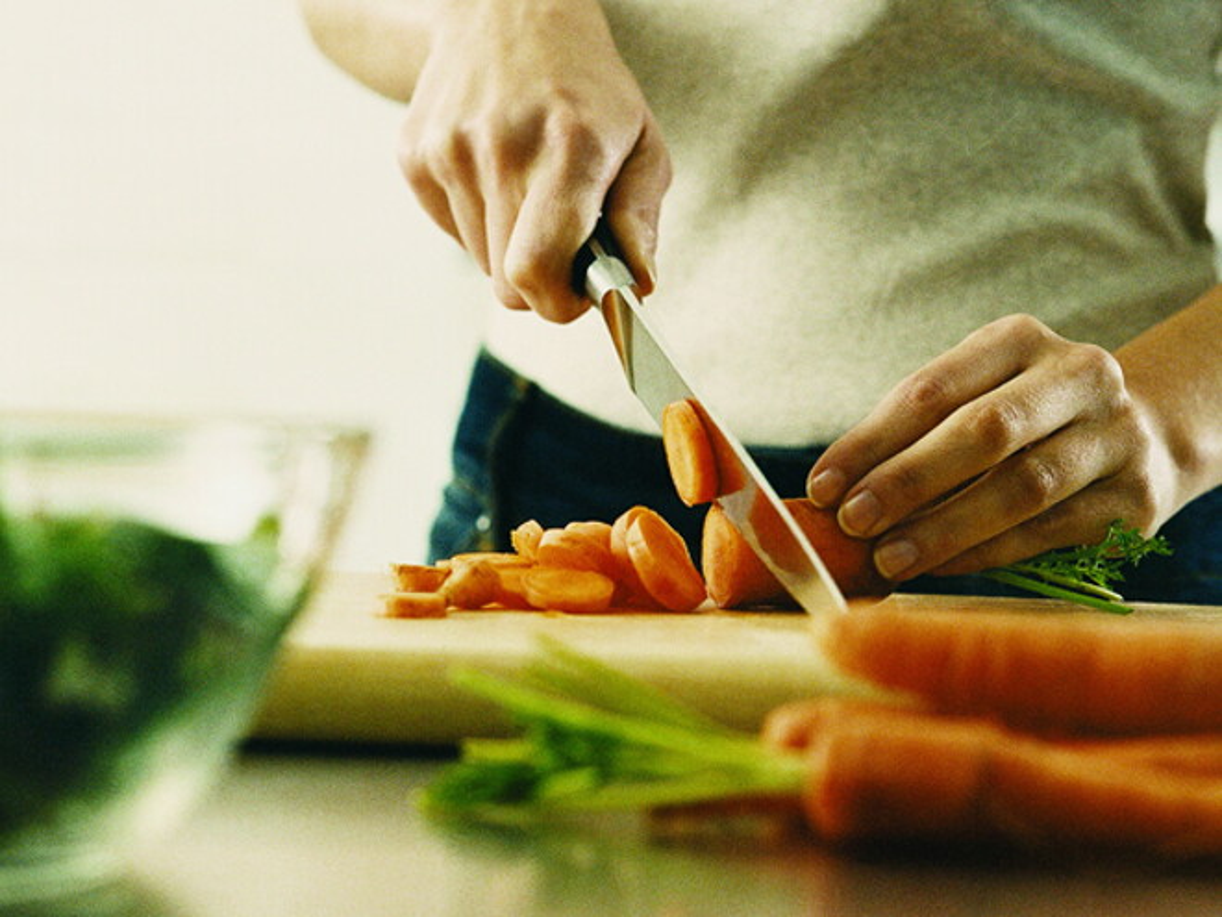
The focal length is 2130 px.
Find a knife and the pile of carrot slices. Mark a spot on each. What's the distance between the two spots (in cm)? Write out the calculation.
Knife: at (726, 449), depth ≈ 90.7 cm
Pile of carrot slices: at (561, 573), depth ≈ 93.5 cm
Difference across the image ≈ 8.9 cm
Depth difference = 93.5 − 90.7 = 2.8 cm
Distance = √(difference across the image² + depth difference²) = √(8.9² + 2.8²) = 9.3 cm
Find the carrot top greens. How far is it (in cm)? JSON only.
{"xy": [598, 747], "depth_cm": 57.2}
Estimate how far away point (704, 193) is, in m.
1.246
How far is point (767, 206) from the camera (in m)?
1.229
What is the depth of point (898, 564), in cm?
97.7
